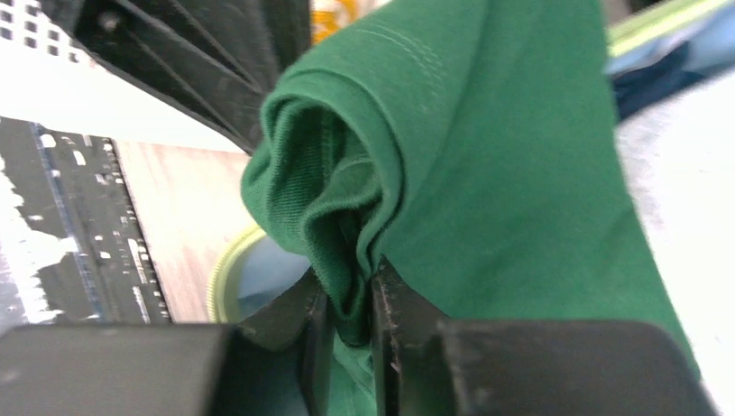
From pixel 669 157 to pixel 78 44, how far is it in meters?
0.282

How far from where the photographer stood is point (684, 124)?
22.7 cm

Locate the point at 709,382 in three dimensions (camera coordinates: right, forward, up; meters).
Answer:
(0.204, 0.234, -0.104)

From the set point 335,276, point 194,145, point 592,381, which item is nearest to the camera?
point 592,381

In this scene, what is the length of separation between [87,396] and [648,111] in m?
0.284

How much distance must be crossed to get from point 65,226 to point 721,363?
49.4 centimetres

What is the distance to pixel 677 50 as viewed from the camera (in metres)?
0.211

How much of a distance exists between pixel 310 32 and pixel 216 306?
0.148m

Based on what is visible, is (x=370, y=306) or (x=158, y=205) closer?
(x=370, y=306)

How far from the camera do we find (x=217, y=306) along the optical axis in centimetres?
20.4

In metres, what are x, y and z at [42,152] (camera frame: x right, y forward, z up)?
(-0.288, 0.337, 0.049)

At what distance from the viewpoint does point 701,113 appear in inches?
8.90

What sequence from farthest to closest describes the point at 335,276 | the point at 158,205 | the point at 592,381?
the point at 158,205 → the point at 335,276 → the point at 592,381

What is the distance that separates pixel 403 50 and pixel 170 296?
12.38 inches

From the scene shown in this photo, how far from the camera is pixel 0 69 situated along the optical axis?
0.240 metres

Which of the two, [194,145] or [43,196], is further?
[43,196]

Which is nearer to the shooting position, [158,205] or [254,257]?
[254,257]

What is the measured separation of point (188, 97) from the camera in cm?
12.7

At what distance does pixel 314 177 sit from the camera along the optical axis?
0.354 ft

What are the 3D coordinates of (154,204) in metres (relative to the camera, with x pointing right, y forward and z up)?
(-0.184, 0.331, 0.003)

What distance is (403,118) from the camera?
0.314 feet

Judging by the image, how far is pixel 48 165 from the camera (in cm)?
33.7

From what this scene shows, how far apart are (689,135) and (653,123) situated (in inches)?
0.78
